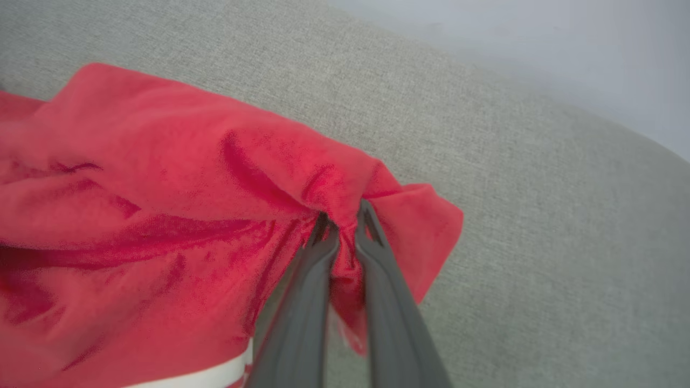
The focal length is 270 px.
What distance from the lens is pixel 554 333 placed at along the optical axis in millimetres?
145

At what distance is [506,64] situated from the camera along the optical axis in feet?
1.097

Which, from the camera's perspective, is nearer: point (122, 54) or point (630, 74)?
point (122, 54)

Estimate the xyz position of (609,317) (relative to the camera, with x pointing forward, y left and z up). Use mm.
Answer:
(154, -166, -79)

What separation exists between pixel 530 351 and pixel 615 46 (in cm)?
33.8

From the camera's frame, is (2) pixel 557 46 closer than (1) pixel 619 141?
No

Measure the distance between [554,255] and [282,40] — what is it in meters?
0.228

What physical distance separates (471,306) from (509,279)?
0.096 feet

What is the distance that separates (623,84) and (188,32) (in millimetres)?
463

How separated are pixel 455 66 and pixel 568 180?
0.117 m

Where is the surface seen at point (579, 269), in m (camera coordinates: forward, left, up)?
(0.159, -0.148, -0.049)

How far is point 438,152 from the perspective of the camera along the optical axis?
0.168m

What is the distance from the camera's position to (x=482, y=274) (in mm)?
148

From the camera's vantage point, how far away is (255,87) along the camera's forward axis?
0.538 feet

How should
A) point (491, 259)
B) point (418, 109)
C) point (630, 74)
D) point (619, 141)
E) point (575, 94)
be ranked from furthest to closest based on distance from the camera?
point (575, 94)
point (630, 74)
point (619, 141)
point (418, 109)
point (491, 259)

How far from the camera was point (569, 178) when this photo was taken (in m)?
0.180

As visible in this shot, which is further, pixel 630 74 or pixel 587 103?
pixel 587 103

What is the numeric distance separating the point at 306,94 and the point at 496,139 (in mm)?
133

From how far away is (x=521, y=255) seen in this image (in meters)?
0.155

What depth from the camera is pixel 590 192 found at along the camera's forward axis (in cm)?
17.9

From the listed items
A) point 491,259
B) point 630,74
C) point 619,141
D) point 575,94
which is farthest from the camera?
point 575,94

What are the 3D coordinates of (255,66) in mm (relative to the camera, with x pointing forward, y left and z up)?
(170, 58, 82)

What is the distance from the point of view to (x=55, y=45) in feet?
0.506
